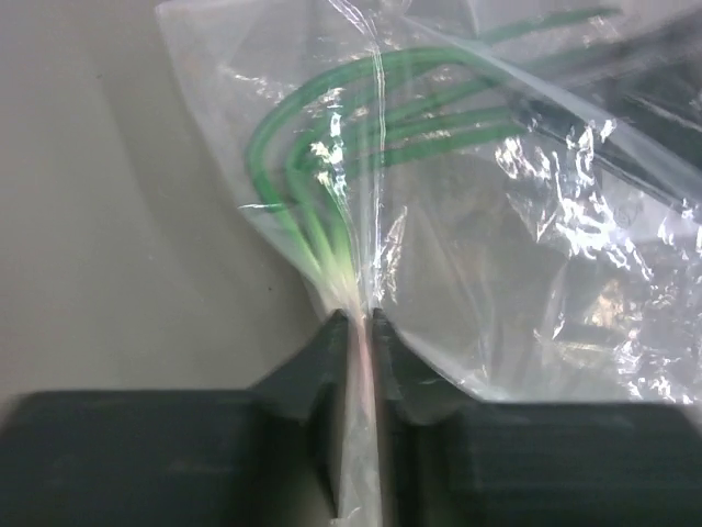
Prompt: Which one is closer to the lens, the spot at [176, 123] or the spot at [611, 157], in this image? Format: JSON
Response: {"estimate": "spot at [176, 123]"}

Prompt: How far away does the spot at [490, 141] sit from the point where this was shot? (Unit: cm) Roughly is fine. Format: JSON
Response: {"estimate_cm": 21}

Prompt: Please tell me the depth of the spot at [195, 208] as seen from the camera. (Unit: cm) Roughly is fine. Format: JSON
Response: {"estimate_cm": 18}

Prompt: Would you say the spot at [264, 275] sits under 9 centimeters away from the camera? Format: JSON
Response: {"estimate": false}

